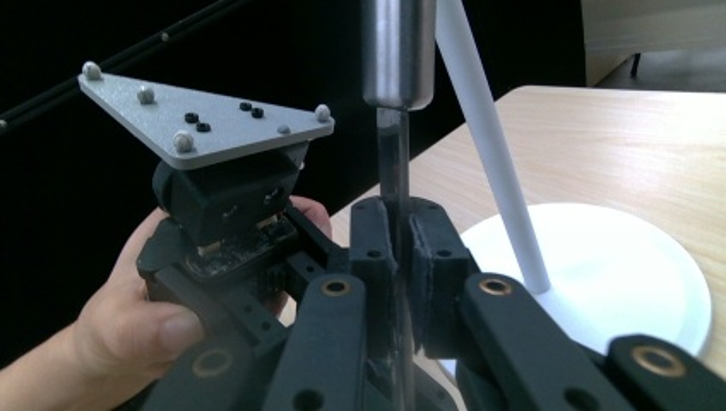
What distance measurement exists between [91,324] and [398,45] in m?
0.154

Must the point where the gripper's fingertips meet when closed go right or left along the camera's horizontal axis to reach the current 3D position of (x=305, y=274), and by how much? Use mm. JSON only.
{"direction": "left", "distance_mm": 32}

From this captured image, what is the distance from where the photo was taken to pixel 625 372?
0.053 m

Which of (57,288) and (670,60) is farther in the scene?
(670,60)

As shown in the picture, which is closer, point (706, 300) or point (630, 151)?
point (706, 300)

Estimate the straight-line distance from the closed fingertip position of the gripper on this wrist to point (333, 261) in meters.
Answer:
0.057

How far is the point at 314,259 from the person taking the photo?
168mm

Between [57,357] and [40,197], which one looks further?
[40,197]

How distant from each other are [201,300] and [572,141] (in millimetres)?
474

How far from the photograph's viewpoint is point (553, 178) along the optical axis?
0.424 metres

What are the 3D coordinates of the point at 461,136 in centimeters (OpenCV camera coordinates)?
(16.0, -11.1, 60.2)

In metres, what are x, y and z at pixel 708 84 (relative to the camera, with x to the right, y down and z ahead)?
(1.319, -0.459, 1.413)

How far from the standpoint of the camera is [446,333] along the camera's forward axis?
8.4 centimetres

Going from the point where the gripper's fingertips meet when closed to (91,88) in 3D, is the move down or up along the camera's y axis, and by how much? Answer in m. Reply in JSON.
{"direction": "up", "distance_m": 0.048}

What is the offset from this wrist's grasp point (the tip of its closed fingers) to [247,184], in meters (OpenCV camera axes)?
(-0.049, -0.014, 0.017)

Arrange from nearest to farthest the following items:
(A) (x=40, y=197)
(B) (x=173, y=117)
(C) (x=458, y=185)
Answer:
(B) (x=173, y=117), (C) (x=458, y=185), (A) (x=40, y=197)

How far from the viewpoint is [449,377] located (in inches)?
11.11

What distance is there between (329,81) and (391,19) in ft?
3.964

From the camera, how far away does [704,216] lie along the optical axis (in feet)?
0.992

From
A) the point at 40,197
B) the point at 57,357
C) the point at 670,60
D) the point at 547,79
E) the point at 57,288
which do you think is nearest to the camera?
the point at 57,357

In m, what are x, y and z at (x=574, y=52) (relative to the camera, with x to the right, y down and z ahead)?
(0.667, -0.481, 1.162)

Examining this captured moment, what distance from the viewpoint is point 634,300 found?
26.3 cm

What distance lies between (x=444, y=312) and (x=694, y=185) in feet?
1.226

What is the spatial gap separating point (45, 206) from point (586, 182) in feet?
3.844

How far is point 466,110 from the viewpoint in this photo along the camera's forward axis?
22.2 cm

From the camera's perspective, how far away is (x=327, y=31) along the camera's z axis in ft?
3.912

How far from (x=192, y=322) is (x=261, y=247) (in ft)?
0.127
